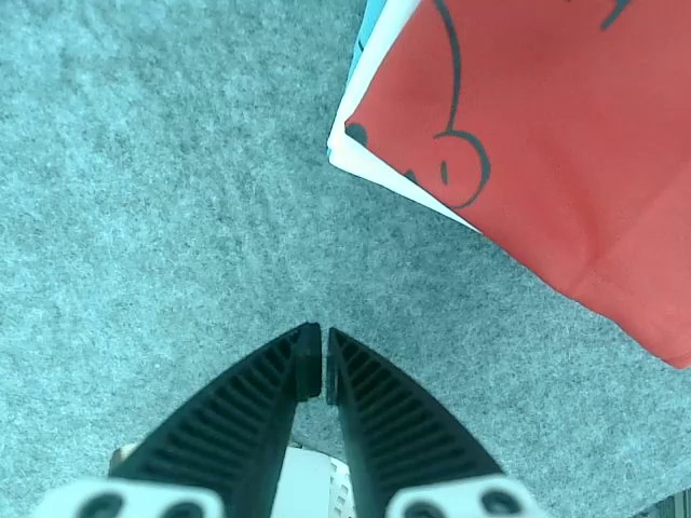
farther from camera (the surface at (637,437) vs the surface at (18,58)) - The surface at (637,437).
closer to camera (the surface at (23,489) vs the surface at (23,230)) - The surface at (23,230).
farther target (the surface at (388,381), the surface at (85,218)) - The surface at (85,218).
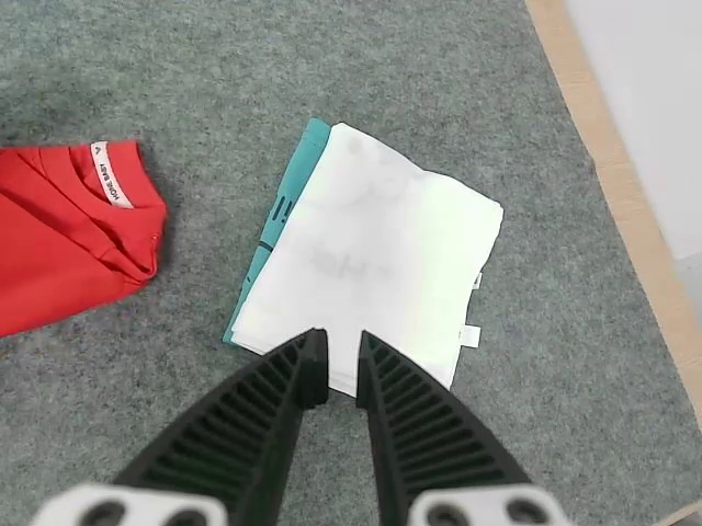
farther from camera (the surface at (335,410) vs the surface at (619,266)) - The surface at (619,266).
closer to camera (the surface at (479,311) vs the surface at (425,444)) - The surface at (425,444).
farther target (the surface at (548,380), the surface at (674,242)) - The surface at (674,242).
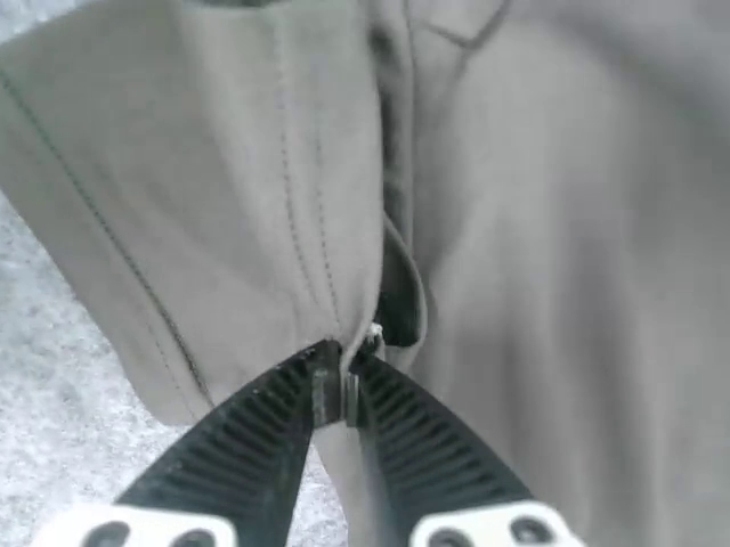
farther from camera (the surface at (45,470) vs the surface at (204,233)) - The surface at (45,470).
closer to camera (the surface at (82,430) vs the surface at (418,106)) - The surface at (418,106).
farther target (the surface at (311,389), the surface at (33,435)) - The surface at (33,435).
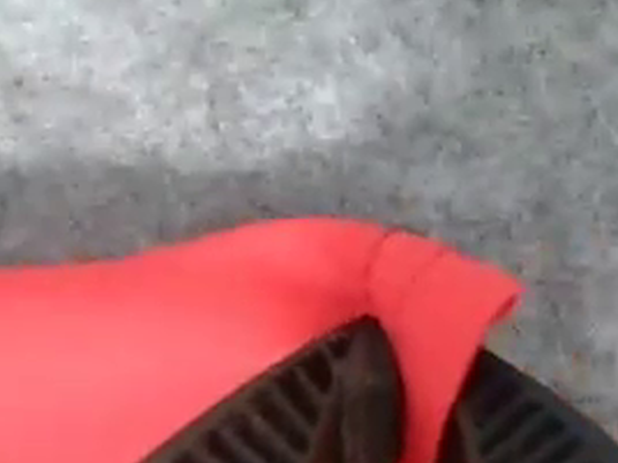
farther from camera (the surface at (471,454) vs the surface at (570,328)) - The surface at (570,328).
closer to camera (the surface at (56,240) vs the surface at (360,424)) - The surface at (360,424).
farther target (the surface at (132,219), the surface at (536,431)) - The surface at (132,219).
